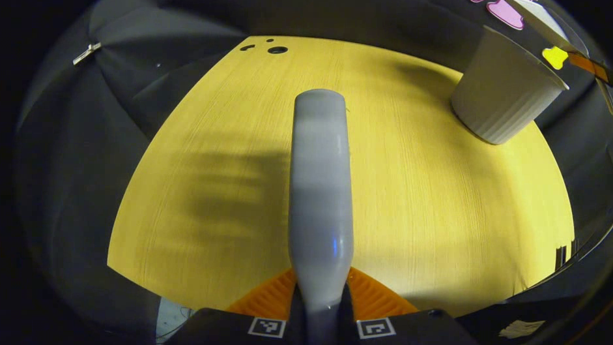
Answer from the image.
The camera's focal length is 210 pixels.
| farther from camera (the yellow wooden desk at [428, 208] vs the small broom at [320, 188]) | the yellow wooden desk |
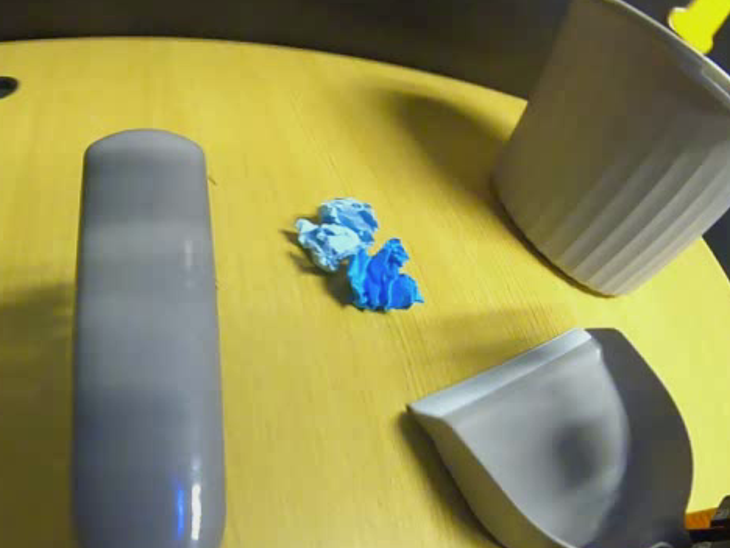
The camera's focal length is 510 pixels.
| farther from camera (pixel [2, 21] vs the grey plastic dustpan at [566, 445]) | pixel [2, 21] |
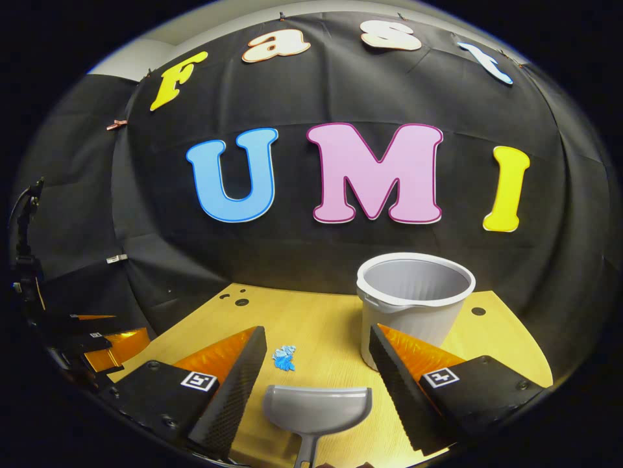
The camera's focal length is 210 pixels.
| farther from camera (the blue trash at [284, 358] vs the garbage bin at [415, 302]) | the blue trash |
